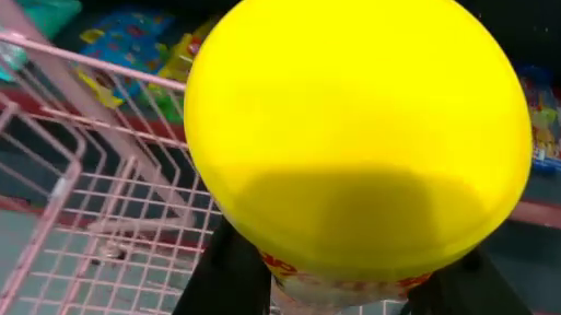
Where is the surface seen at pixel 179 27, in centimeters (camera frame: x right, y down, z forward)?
(-19.0, -24.7, 70.4)

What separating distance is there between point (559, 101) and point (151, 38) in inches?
29.89

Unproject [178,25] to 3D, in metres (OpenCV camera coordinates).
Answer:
(-0.192, -0.251, 0.705)

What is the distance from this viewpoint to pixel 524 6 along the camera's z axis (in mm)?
577

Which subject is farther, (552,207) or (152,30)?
(152,30)

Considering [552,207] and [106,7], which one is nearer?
[552,207]

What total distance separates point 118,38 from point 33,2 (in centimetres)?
16.7

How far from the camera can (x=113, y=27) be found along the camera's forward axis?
66.2cm

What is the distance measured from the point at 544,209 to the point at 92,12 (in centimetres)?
86.7

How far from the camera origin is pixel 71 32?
26.49 inches

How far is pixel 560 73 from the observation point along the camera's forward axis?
0.659 metres

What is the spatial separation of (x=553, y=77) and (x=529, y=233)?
20.27 inches

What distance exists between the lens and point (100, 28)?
66.3 centimetres

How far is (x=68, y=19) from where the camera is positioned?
67.1 cm

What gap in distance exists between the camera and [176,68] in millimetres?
620

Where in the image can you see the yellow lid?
[355, 127]

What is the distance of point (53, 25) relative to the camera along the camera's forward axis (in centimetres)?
64.6
